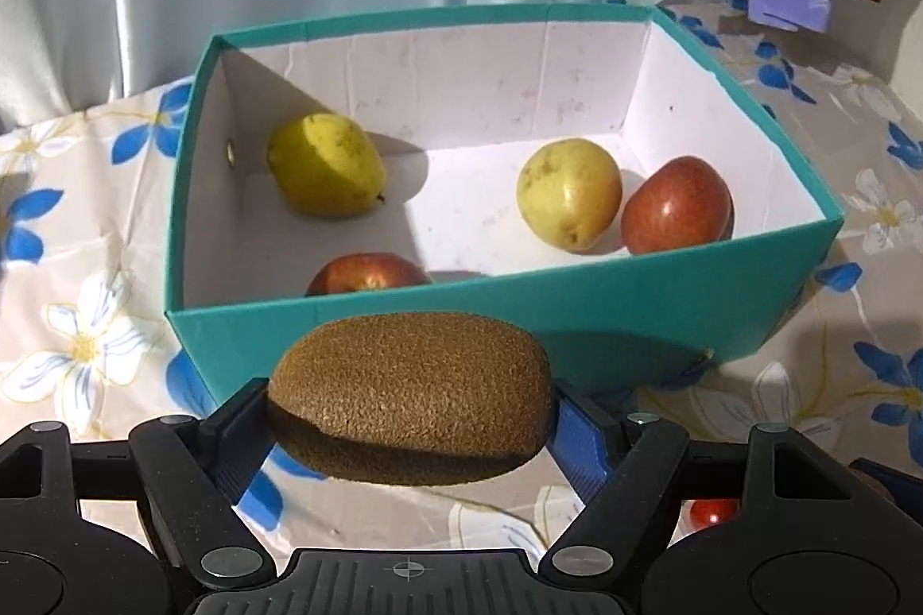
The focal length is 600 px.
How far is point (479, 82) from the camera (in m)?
0.379
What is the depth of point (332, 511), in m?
0.245
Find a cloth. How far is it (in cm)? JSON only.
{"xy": [32, 278], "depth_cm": 33.5}
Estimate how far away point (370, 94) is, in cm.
37.2
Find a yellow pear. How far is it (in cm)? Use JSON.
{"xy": [326, 167], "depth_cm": 33.3}
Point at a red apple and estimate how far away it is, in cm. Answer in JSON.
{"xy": [676, 206], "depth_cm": 29.4}
